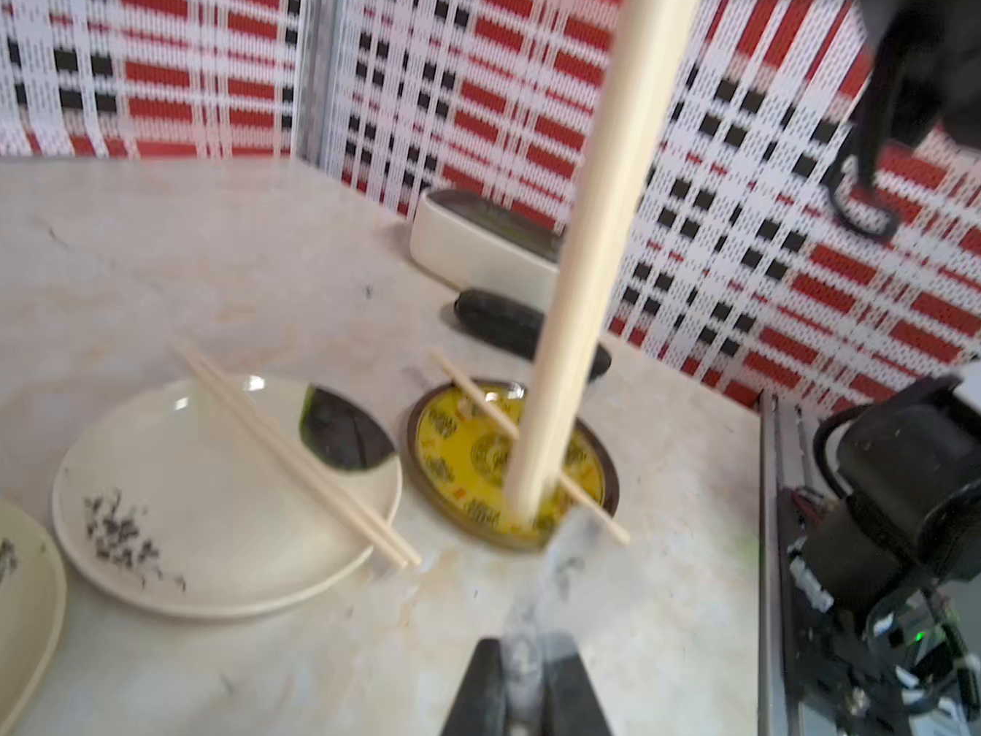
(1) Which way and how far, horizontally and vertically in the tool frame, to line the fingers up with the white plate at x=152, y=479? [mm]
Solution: 181 mm to the left, then 61 mm down
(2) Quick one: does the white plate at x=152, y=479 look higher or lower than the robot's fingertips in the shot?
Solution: higher
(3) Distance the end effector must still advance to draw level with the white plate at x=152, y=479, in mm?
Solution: 133 mm
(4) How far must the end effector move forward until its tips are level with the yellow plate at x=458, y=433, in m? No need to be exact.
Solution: 0.23 m
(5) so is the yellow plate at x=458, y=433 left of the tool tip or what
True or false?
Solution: true
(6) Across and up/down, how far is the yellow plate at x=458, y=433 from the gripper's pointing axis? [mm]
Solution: 44 mm to the left, then 98 mm down
